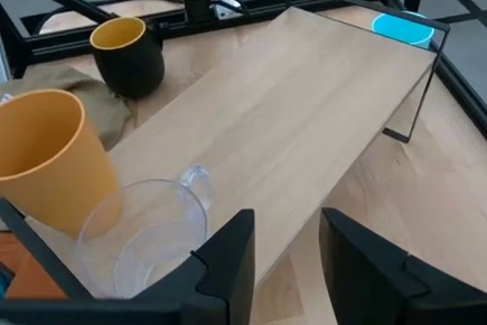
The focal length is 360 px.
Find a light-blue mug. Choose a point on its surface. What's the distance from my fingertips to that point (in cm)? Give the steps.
Where the fingertips would meet: pixel (286, 223), depth: about 10.9 cm
Light-blue mug: pixel (410, 31), depth: about 51.6 cm
Forward = object depth - fingertip depth = 51.6 - 10.9 = 40.7 cm
Right of the fingertips: about 21.7 cm
Down from the fingertips: about -20.4 cm
Distance = sqrt(forward^2 + right^2 + down^2) = sqrt(40.7^2 + 21.7^2 + (-20.4)^2) = 50.4 cm
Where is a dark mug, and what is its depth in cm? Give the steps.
Pixel: (127, 43)
Opposite edges: (119, 18), (140, 97)
Apparent size = sqrt((140 - 119)^2 + (97 - 18)^2) = 82 px
Real size: about 12.8 cm
Depth = focal length * real size / apparent size = 360 * 12.8 / 82 = 56.2 cm
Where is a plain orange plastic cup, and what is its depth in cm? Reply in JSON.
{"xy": [31, 154], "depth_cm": 26.7}
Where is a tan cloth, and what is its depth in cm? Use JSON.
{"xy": [46, 76], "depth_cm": 64.3}
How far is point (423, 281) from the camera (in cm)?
6.3
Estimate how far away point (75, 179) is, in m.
0.234
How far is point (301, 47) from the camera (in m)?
0.428
